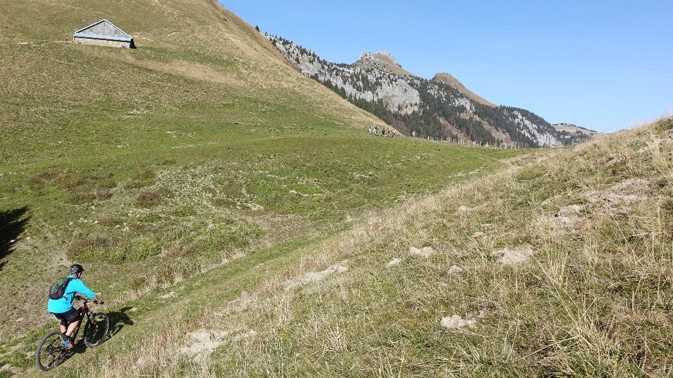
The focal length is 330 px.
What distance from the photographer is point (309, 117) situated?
69375 millimetres

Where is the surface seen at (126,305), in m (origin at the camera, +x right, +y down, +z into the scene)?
(-10.77, 5.97, 16.89)

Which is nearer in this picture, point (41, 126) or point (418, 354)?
point (418, 354)

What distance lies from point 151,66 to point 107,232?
66.6m

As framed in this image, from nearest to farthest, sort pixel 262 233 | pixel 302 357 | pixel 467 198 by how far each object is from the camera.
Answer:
pixel 302 357
pixel 467 198
pixel 262 233

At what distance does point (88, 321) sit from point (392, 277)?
13.0 meters

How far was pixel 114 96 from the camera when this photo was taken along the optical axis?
2435 inches

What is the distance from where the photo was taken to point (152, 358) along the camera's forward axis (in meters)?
8.36

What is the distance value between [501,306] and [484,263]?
5.41 ft

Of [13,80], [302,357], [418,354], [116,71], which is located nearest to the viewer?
[418,354]

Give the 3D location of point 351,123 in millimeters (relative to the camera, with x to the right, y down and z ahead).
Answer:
(3437, -14478, 73250)

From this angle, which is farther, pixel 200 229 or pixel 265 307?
pixel 200 229

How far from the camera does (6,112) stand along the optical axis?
4822 centimetres

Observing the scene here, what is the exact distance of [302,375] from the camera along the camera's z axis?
5.57 metres

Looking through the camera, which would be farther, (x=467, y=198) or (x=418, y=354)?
(x=467, y=198)

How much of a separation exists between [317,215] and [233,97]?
51.7 m

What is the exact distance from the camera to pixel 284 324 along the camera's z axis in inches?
307

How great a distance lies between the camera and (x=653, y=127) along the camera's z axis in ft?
42.6

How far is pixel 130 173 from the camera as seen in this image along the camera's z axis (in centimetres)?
3594

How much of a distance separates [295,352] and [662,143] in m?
13.0

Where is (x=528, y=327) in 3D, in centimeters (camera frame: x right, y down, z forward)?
(288, 207, 495)

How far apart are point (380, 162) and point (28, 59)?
74.7 m

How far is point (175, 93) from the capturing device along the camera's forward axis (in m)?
68.7
